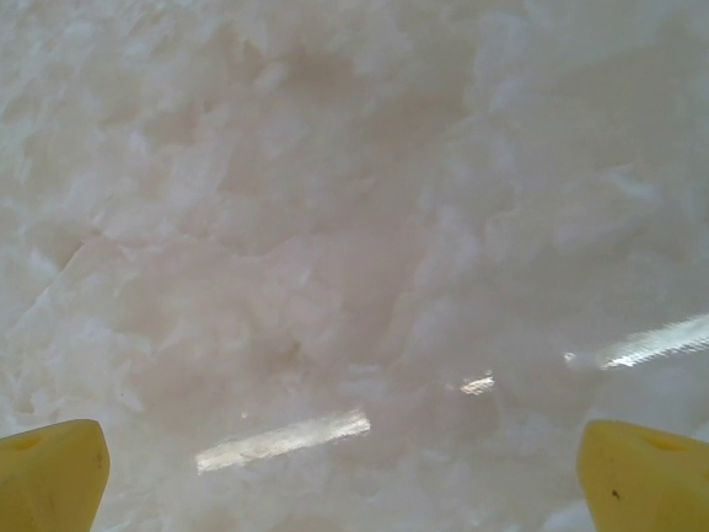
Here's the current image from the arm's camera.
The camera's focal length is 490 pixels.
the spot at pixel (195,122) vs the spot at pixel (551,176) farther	spot at pixel (195,122)
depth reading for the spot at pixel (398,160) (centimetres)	20.4
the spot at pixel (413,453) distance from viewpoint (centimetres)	18.4
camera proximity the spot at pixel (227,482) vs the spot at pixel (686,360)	spot at pixel (686,360)
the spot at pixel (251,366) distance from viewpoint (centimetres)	20.7
